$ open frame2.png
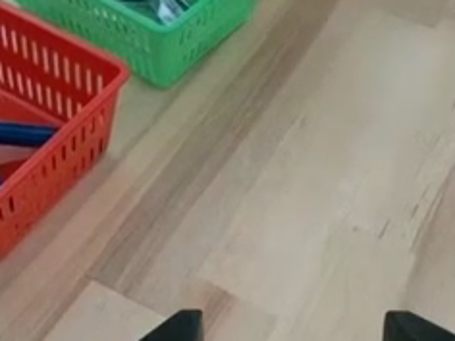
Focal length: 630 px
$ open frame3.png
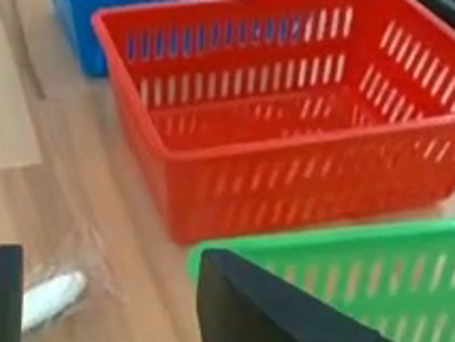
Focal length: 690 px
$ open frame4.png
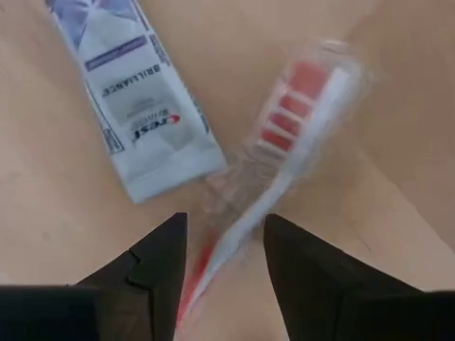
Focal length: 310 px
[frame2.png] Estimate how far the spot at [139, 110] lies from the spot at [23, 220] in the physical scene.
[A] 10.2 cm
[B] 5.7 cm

A

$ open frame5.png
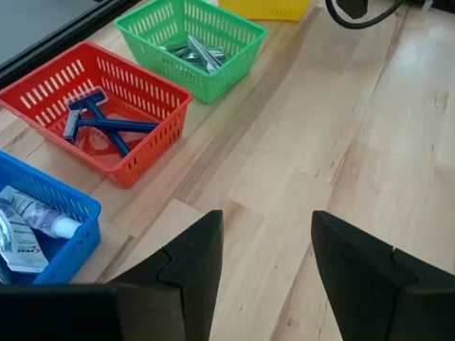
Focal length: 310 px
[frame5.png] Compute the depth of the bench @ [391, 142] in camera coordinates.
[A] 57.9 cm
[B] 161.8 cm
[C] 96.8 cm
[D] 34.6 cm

D

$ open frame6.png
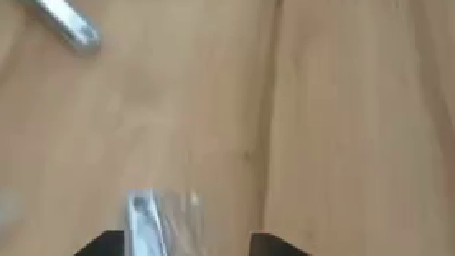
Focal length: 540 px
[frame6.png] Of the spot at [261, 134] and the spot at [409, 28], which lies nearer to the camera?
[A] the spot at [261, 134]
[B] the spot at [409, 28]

A

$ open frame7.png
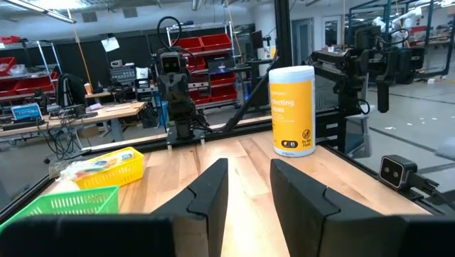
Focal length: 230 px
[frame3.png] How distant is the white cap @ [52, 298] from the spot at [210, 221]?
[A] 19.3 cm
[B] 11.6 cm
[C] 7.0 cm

C

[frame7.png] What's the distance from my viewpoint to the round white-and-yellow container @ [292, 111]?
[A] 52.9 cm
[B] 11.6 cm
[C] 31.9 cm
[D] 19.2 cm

A

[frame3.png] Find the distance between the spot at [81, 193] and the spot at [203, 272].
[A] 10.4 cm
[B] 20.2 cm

B

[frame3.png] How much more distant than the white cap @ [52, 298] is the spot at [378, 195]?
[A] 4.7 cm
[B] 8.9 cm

A

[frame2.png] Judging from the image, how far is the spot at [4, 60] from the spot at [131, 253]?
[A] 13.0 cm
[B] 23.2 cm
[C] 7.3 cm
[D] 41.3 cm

A

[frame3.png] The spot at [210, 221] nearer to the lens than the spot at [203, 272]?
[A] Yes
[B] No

B

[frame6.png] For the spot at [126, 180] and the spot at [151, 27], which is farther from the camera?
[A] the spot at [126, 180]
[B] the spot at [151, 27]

B

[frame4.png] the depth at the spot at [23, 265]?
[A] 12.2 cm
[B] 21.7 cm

A

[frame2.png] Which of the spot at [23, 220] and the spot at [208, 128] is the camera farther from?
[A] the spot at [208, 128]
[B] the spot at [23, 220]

A

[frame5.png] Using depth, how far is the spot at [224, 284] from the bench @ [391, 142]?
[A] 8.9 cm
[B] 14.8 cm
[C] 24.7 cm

C

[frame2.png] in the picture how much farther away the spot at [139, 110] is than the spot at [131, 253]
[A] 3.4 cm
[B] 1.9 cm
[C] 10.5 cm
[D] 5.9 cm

D

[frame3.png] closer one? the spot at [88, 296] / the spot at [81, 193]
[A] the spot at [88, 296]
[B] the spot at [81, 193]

A

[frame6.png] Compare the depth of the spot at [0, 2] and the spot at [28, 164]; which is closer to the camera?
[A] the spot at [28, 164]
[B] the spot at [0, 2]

A

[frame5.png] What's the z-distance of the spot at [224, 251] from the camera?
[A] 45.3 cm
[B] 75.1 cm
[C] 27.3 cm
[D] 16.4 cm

C

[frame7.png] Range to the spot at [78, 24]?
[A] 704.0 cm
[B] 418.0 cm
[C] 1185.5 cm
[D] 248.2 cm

B

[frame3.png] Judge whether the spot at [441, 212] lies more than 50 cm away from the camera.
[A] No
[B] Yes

A

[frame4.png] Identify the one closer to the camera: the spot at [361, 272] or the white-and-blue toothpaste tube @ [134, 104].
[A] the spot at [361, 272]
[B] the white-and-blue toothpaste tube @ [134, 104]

A

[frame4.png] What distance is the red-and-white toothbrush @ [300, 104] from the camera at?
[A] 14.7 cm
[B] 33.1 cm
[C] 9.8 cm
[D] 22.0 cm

C

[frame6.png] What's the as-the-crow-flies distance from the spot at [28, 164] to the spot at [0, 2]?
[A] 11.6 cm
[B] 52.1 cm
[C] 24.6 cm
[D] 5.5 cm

A

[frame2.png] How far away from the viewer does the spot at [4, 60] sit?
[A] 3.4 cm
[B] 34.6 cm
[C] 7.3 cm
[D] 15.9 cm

B

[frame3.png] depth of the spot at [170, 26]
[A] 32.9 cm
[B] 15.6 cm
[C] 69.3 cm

A

